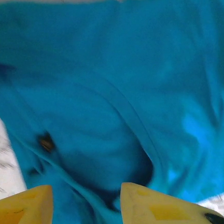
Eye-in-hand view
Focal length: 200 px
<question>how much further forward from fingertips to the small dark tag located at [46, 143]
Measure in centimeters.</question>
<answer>Approx. 8.4 centimeters</answer>
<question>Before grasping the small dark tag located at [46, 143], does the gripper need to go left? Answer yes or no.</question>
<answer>Yes</answer>
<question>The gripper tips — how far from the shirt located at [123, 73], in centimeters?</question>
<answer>Approx. 12.5 centimeters</answer>
